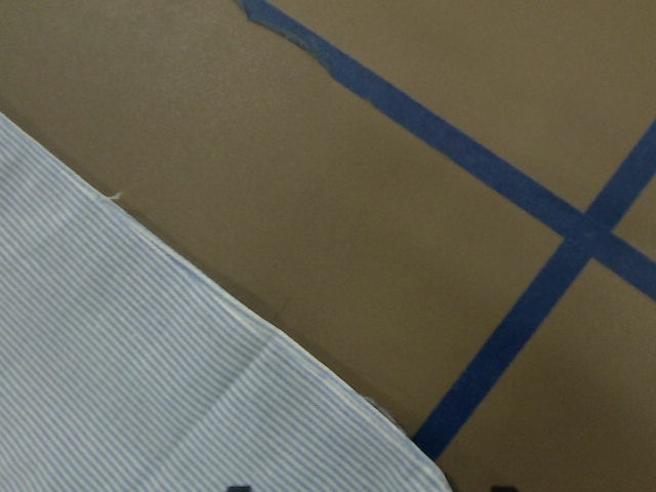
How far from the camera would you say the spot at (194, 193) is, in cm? 17.6 cm.
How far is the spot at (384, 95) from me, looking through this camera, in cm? 16.9 cm.
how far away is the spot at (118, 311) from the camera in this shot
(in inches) 6.8 in.
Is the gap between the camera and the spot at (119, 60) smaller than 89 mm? No.
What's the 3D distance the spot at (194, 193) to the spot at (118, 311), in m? 0.051 m.
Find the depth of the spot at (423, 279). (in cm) 16.0 cm.
